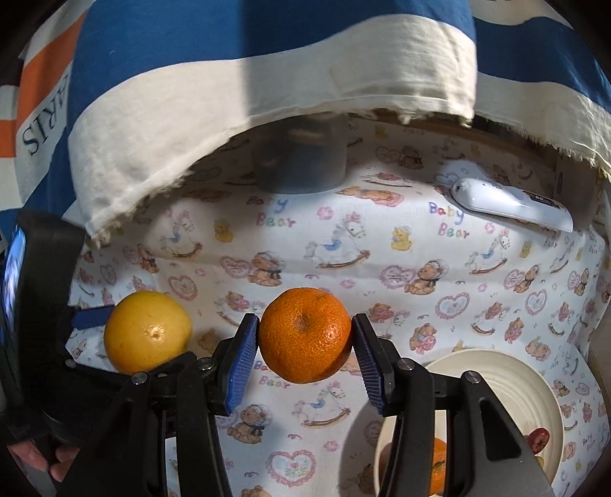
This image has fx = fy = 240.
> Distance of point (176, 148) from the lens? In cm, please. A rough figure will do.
7 cm
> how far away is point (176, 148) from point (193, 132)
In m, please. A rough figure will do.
0.01 m
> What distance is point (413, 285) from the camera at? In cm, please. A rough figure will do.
18 cm
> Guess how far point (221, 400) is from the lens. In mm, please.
62 mm
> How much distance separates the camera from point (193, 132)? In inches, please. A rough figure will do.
3 in
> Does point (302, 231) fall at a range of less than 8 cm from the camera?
no
